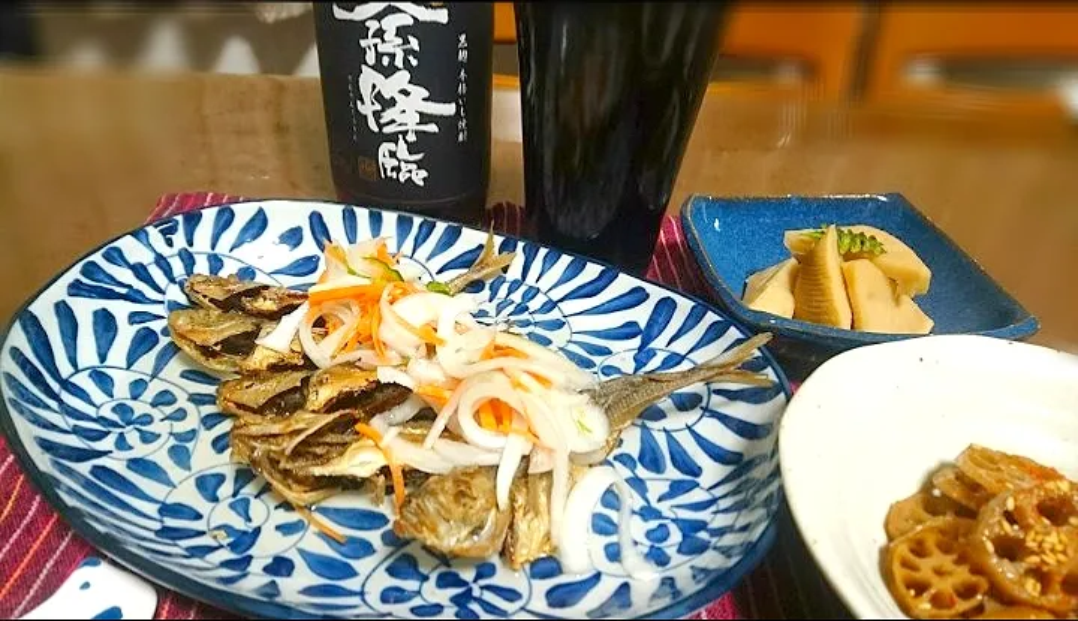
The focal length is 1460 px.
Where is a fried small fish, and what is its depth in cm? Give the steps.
Position in the image: (665, 385)
Endpoints: (577, 458), (770, 338)
Apparent size = sqrt((770 - 577)^2 + (458 - 338)^2) = 227 px
Actual size ≈ 7.7 cm
Distance from the camera = focal length * actual size / apparent size = 1460 * 7.7 / 227 = 49.5 cm
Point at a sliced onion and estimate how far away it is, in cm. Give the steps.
Position in the image: (583, 524)
Endpoints: (586, 473), (634, 578)
Apparent size = sqrt((634 - 586)^2 + (578 - 473)^2) = 115 px
Actual size ≈ 3.6 cm
Distance from the camera = focal length * actual size / apparent size = 1460 * 3.6 / 115 = 45.7 cm
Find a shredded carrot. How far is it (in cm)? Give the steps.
Position in the image: (390, 461)
Endpoints: (361, 422), (403, 503)
Apparent size = sqrt((403 - 361)^2 + (503 - 422)^2) = 91 px
Actual size ≈ 2.9 cm
Distance from the camera = focal length * actual size / apparent size = 1460 * 2.9 / 91 = 46.5 cm
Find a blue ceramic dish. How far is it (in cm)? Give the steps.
Position in the image: (762, 244)
Endpoints: (684, 229), (1035, 319)
Apparent size = sqrt((1035 - 684)^2 + (319 - 229)^2) = 362 px
Actual size ≈ 14.9 cm
Distance from the camera = focal length * actual size / apparent size = 1460 * 14.9 / 362 = 60.1 cm
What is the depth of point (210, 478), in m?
0.462
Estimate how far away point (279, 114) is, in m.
0.721
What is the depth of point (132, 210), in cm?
64.1
